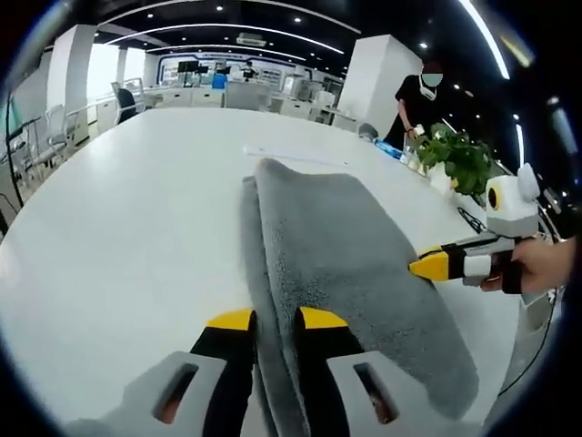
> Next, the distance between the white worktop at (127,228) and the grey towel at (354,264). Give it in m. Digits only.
0.220
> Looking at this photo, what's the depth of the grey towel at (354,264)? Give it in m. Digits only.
0.155
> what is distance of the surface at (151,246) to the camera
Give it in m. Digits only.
0.142
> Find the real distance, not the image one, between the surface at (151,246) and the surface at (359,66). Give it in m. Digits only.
4.125
